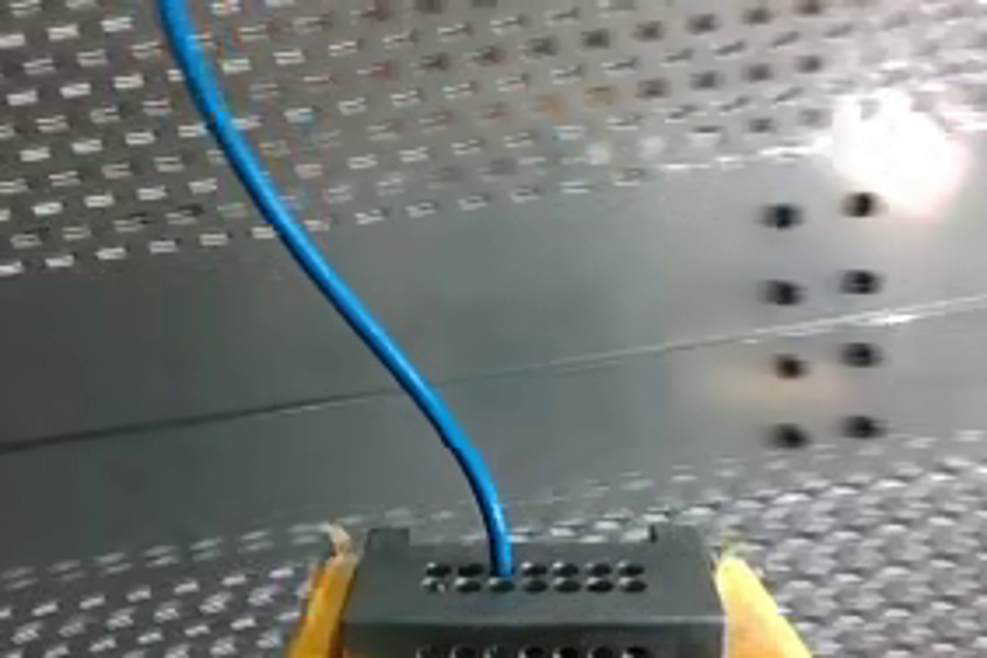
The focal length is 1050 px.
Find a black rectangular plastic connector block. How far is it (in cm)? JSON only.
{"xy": [600, 628], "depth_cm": 10.8}
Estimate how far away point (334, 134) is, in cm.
39.7
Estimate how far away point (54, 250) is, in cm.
40.5
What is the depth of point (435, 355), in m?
0.422
